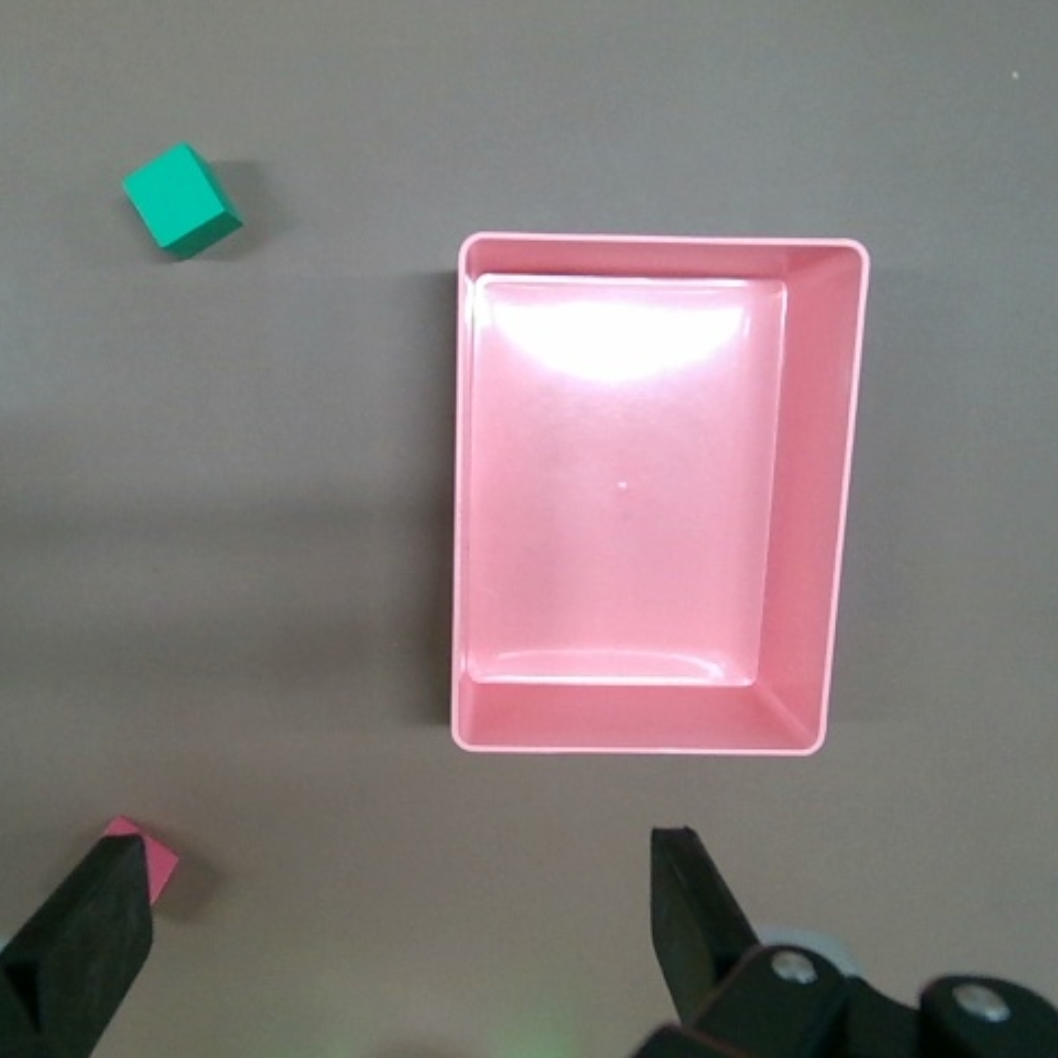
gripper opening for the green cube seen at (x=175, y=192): 5.4cm
